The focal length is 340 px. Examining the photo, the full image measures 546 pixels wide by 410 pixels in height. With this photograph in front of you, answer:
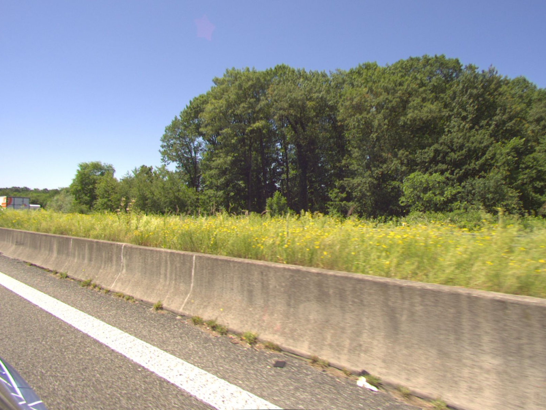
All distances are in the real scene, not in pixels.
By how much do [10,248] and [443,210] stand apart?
3601 centimetres

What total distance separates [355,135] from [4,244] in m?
42.8

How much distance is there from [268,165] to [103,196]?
3099cm

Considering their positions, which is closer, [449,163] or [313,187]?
[449,163]

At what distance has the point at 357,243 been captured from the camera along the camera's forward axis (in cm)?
415

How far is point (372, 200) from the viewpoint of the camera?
140 feet

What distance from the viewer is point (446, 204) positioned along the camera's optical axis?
35.7 m

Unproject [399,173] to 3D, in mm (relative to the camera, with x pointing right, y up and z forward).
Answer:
(17739, 4347, 47558)

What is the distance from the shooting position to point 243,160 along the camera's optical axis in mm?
58031

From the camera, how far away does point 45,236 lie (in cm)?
872

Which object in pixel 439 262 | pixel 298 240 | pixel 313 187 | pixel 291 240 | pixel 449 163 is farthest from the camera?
pixel 313 187

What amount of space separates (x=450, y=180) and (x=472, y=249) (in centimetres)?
3856

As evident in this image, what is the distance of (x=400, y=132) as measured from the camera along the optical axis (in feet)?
141

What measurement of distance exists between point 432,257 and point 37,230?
10586 mm

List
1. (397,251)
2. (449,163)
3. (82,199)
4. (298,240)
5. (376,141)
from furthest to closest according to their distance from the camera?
(82,199), (376,141), (449,163), (298,240), (397,251)

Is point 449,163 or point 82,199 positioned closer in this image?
point 449,163

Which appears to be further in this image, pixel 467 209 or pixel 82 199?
pixel 82 199

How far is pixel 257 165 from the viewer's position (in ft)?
203

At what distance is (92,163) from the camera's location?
7473cm

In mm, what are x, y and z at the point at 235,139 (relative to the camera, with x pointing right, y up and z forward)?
(-5660, 9598, 51403)

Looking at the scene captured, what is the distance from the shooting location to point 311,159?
179 feet

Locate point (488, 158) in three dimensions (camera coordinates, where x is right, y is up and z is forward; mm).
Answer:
(22278, 4658, 34842)

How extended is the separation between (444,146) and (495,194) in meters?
7.42
